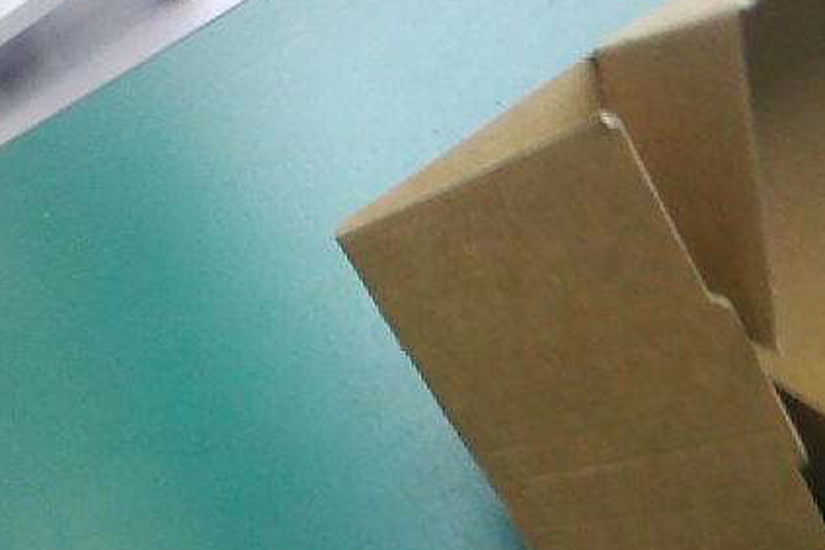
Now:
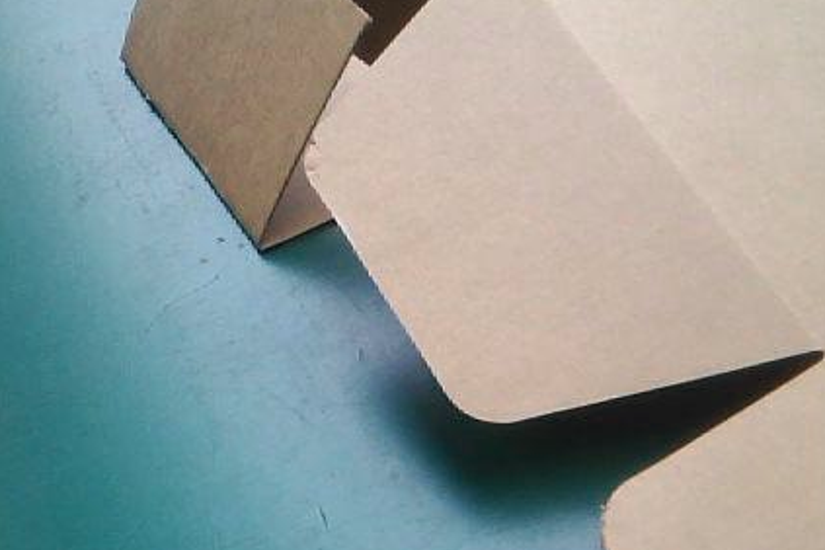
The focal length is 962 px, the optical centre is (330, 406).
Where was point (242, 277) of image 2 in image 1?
out of view
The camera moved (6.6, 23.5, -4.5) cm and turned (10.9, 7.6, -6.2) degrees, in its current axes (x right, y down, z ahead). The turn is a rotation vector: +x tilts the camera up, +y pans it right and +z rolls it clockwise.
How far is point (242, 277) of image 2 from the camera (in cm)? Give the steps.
Match in image 1: out of view, so can't triangulate
Depth ≈ 39.3 cm
